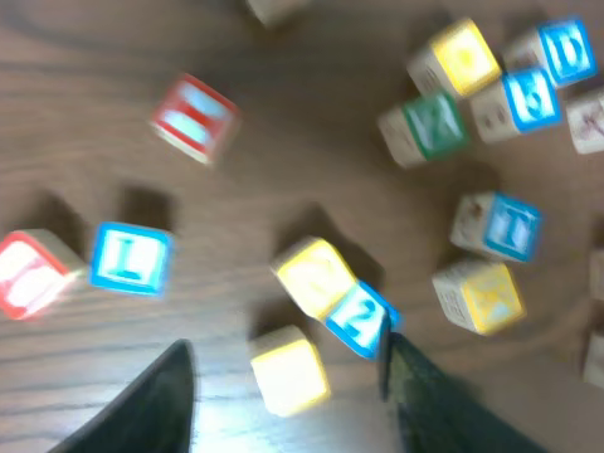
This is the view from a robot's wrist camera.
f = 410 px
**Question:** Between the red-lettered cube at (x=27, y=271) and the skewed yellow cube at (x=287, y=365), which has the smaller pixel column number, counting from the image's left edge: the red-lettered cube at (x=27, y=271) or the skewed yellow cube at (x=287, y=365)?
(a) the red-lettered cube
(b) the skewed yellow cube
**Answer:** a

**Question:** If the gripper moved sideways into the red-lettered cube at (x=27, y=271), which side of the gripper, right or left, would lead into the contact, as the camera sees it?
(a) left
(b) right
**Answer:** a

